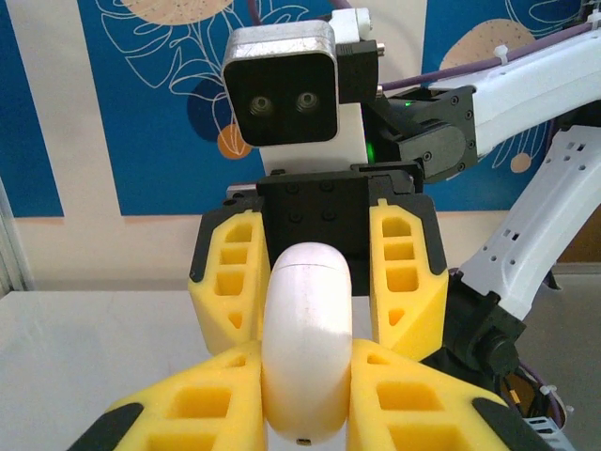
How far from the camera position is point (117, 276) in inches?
29.05

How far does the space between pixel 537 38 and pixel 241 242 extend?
0.658 metres

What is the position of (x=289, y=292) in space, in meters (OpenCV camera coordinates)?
(-0.002, 0.015, 0.081)

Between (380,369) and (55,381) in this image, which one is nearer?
(380,369)

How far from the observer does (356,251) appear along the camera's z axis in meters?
0.184

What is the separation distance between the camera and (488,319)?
350 millimetres

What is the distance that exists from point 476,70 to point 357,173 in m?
0.205

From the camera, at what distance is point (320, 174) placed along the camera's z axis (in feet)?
0.569

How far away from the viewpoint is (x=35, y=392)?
462mm

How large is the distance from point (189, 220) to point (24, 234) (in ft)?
1.078

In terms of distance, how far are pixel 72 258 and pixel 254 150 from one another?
429 mm

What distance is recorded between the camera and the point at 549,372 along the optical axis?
47.4 cm

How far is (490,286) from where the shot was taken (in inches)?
14.14

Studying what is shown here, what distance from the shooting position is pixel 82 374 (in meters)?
0.488

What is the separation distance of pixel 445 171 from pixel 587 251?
64.0 centimetres

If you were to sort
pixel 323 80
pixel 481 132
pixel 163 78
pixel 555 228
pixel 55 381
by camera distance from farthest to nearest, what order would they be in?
pixel 163 78
pixel 55 381
pixel 555 228
pixel 481 132
pixel 323 80

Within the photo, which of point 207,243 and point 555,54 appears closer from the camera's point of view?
point 207,243

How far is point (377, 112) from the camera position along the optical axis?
236 millimetres

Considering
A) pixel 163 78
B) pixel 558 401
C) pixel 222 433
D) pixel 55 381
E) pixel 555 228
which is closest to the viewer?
pixel 222 433

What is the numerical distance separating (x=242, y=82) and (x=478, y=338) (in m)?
0.333

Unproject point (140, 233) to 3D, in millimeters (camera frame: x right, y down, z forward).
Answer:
(-308, 16, 707)

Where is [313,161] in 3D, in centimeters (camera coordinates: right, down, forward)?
(0.6, -3.4, 19.5)

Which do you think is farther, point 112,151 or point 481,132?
point 112,151
